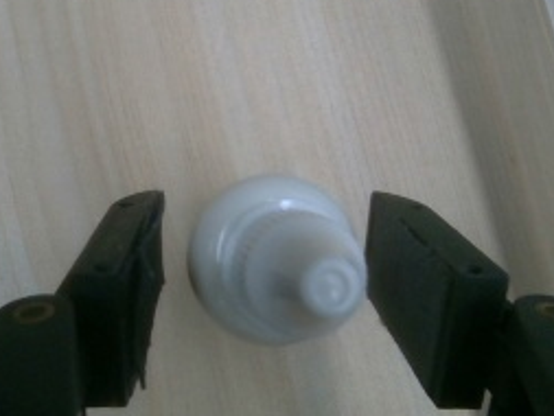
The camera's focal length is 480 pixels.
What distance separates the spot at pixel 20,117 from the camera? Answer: Around 12.2 centimetres.
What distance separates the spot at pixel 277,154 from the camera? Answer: Around 13.5 centimetres.
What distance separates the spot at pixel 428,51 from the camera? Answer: Around 14.2 centimetres.
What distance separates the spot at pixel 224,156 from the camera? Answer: Around 13.2 centimetres.
